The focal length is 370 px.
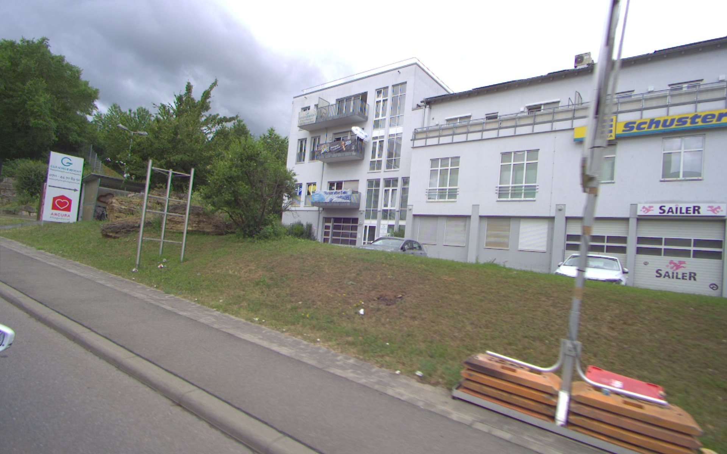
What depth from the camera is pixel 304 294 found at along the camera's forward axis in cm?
672

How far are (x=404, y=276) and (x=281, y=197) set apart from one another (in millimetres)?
4764

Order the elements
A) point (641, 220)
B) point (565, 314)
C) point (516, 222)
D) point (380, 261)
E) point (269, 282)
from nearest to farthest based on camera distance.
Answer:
point (565, 314) < point (269, 282) < point (380, 261) < point (641, 220) < point (516, 222)

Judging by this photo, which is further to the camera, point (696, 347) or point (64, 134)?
point (64, 134)

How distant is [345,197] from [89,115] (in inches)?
1272

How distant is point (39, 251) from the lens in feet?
32.7

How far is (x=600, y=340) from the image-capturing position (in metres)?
4.87

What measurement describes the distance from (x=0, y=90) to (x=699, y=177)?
49447mm

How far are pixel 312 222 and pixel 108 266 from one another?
2816 cm

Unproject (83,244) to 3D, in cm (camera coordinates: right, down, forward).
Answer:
(-818, 22, 1086)

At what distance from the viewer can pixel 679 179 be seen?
59.5 feet

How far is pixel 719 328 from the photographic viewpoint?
4881 mm

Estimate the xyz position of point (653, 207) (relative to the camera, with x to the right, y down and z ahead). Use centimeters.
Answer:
(1427, -139, 1849)

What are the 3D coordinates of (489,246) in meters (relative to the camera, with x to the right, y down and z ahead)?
(8.01, 0.55, 24.03)

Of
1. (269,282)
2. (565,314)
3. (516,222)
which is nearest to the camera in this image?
(565,314)

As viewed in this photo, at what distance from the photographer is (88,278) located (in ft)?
23.1

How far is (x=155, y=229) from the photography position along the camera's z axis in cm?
1123

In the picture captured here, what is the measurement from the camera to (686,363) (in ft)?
14.3

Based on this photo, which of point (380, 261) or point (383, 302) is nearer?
point (383, 302)

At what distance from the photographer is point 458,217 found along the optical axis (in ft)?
83.8

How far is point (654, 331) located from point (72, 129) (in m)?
43.8

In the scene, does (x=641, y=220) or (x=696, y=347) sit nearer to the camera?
(x=696, y=347)

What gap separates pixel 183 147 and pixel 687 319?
16584mm
